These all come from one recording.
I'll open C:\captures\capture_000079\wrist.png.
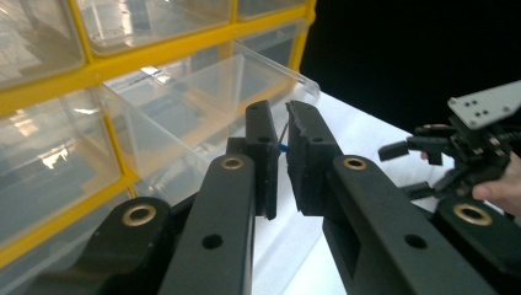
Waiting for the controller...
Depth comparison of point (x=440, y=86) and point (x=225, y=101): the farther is point (x=440, y=86).
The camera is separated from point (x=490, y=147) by 0.304 metres.
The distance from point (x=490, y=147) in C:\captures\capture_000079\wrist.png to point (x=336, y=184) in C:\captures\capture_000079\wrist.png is 0.334 metres.
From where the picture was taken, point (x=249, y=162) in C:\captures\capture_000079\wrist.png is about 0.078 metres away.
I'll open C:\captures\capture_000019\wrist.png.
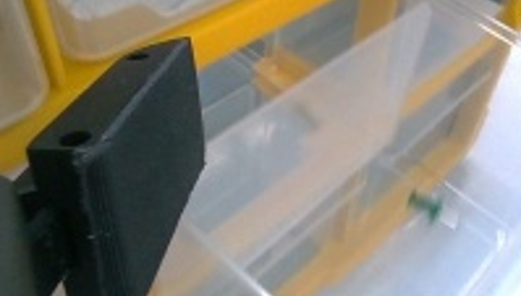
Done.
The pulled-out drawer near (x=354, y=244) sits 0.330 metres from the camera.
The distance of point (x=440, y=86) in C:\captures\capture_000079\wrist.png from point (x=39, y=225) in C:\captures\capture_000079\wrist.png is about 0.959 metres.
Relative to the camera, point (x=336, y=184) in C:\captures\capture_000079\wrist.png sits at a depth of 0.076 metres.
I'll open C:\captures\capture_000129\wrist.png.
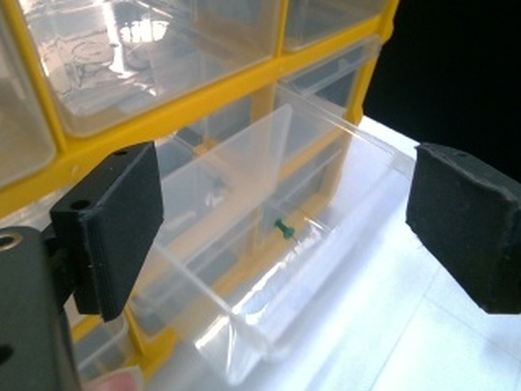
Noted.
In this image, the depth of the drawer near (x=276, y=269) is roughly 0.350 metres.
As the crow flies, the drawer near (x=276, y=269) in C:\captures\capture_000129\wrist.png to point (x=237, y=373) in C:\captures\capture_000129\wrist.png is 0.195 metres.
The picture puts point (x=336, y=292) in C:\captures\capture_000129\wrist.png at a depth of 0.341 metres.
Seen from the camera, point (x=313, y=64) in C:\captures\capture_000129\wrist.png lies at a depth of 0.219 metres.
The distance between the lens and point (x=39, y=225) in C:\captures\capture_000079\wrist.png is 0.172 metres.
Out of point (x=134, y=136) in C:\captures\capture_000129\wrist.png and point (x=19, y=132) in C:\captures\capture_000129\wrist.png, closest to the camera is point (x=19, y=132) in C:\captures\capture_000129\wrist.png.
